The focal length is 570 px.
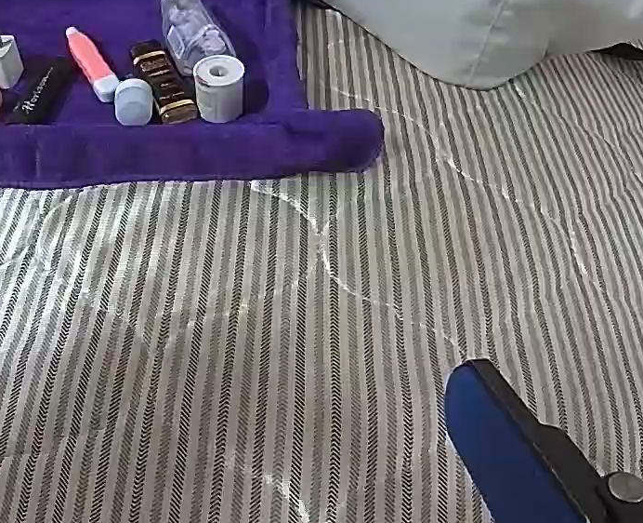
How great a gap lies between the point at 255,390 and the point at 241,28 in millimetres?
268

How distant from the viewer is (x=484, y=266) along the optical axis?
0.300m

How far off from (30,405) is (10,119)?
0.596 feet

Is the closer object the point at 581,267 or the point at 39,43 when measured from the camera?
the point at 581,267

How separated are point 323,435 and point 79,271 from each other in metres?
0.145

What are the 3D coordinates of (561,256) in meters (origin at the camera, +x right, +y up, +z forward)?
(0.140, 0.000, 0.311)

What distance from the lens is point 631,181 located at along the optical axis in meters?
0.355

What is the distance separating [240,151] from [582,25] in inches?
9.51

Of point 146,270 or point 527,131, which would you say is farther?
point 527,131

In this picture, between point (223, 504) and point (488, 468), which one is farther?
point (223, 504)

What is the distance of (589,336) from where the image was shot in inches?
11.15

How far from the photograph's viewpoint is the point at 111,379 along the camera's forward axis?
241 mm

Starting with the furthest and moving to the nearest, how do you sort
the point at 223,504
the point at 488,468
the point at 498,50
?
the point at 498,50
the point at 223,504
the point at 488,468

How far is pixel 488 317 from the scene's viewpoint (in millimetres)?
283

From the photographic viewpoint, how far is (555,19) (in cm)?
32.3

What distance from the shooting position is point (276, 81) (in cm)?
32.3

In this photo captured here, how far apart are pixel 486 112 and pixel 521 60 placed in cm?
4.9

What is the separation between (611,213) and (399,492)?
223mm

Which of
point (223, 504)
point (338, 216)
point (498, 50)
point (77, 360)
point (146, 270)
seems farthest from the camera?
point (498, 50)

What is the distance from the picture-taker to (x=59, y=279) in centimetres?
26.6

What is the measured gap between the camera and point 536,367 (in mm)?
270

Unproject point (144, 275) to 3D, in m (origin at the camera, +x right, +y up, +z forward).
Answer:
(-0.087, -0.008, 0.274)

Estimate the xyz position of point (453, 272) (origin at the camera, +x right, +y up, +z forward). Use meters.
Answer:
(0.070, -0.007, 0.296)
